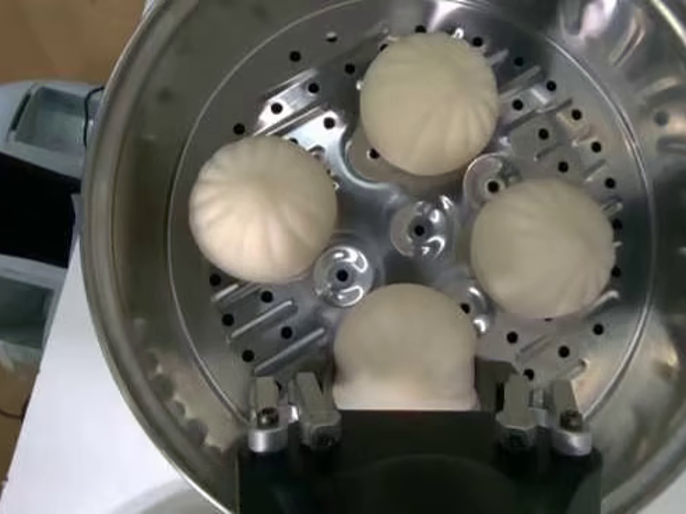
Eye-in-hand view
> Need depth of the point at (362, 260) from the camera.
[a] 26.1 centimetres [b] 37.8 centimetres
a
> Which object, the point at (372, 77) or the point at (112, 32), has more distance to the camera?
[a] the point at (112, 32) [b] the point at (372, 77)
a
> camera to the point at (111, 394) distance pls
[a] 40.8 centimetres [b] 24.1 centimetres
a
